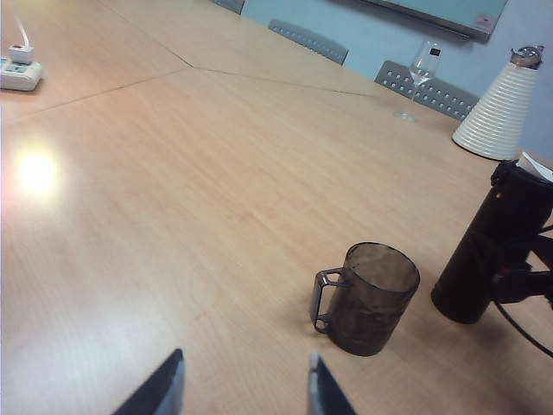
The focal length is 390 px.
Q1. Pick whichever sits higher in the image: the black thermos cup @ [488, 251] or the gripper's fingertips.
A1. In the image, the black thermos cup @ [488, 251] appears higher than the gripper's fingertips.

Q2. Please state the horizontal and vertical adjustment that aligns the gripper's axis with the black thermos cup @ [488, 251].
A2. Move 23.5 cm right and 6.1 cm down.

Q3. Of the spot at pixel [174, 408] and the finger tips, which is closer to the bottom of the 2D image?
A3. The spot at pixel [174, 408] is closer to the bottom edge than the finger tips.

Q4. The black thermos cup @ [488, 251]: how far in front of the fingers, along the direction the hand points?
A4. About 21.7 cm along the axis.

